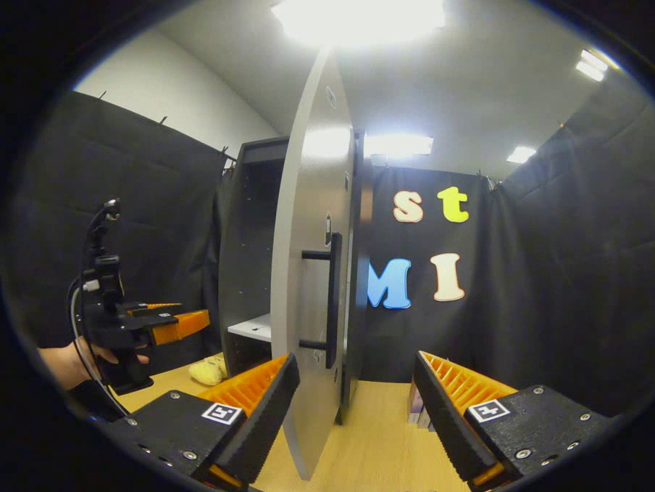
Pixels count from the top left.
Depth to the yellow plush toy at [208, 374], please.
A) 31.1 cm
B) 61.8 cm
B
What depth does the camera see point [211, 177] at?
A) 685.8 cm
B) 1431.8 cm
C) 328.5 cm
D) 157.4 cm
D
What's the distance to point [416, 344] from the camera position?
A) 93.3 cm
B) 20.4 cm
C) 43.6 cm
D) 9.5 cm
A
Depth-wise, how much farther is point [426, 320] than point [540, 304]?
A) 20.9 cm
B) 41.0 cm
B
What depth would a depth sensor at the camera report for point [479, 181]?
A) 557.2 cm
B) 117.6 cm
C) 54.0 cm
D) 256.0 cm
B
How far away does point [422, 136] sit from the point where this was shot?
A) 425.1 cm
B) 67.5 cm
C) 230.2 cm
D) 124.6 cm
C
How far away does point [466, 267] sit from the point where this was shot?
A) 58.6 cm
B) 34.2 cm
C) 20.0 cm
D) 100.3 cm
D
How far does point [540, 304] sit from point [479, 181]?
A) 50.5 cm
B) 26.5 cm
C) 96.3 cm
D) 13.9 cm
C
